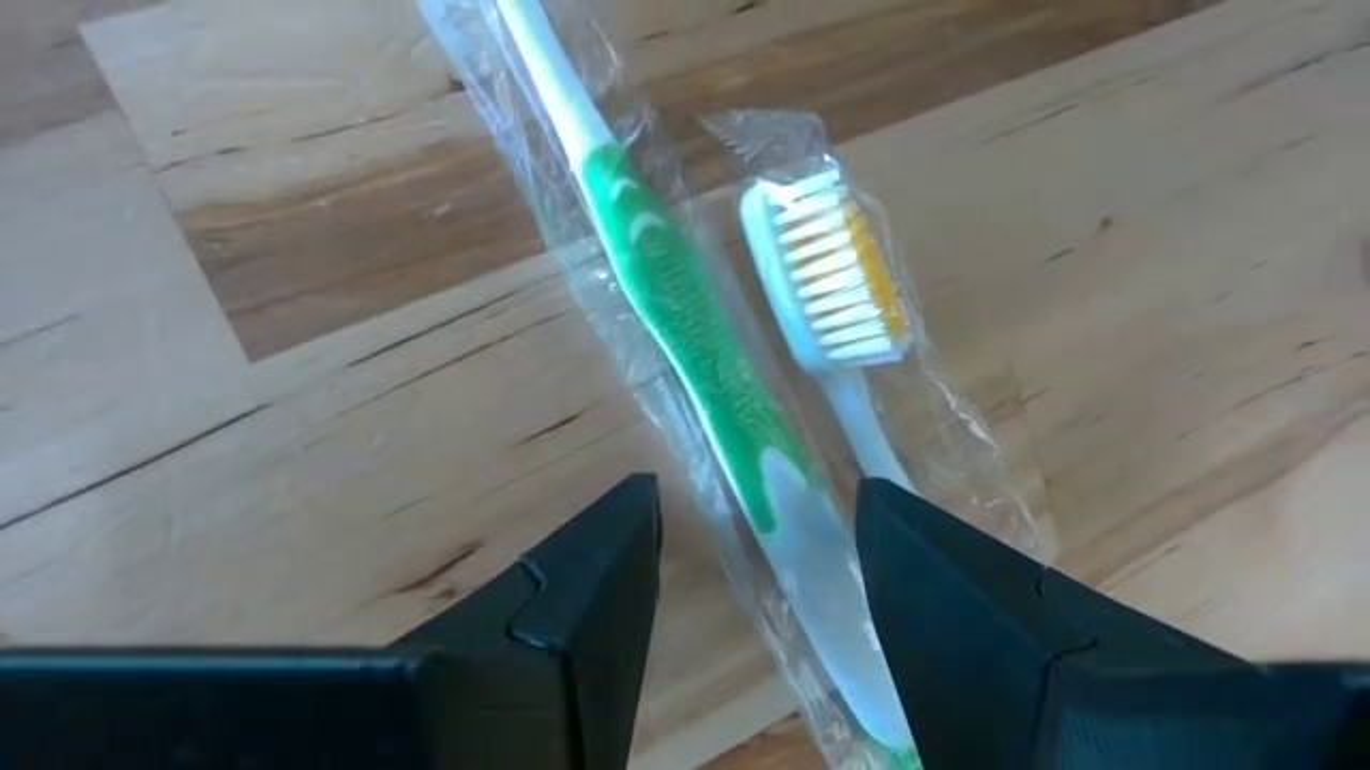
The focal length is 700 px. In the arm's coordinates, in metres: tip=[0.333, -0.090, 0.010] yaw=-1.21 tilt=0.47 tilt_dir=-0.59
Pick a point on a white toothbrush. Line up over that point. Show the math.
White toothbrush: at (835, 302)
Going straight down, the gripper lands at: (754, 511)
Offset right in the image ~ 0.009 m
Offset up in the image ~ 0.032 m
Image right, in the arm's axes = (cos(yaw), sin(yaw)) = (cos(-1.21), sin(-1.21)) = (0.353, -0.936)
Image up, in the arm's axes = (-sin(yaw), cos(yaw)) = (0.936, 0.353)
Move = offset right * image right + offset up * image up = 0.009 * (0.353, -0.936) + 0.032 * (0.936, 0.353) = (0.033, 0.003) m
Goal = tip + move = (0.333, -0.090) + (0.033, 0.003) = (0.366, -0.087) m
Length of the move = sqrt(0.033**2 + 0.003**2) = 0.033 m
Lined up before moving (within 0.02 m)? 0.033 >= 0.02, so no
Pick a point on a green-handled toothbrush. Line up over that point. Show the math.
Green-handled toothbrush: at (675, 345)
Going straight down, the gripper lands at: (754, 511)
Offset right in the image ~ -0.014 m
Offset up in the image ~ 0.027 m
Image right, in the arm's axes = (cos(yaw), sin(yaw)) = (cos(-1.21), sin(-1.21)) = (0.353, -0.936)
Image up, in the arm's axes = (-sin(yaw), cos(yaw)) = (0.936, 0.353)
Move = offset right * image right + offset up * image up = -0.014 * (0.353, -0.936) + 0.027 * (0.936, 0.353) = (0.020, 0.023) m
Goal = tip + move = (0.333, -0.090) + (0.020, 0.023) = (0.353, -0.067) m
Length of the move = sqrt(0.020**2 + 0.023**2) = 0.030 m
Lined up before moving (within 0.02 m)? 0.030 >= 0.02, so no
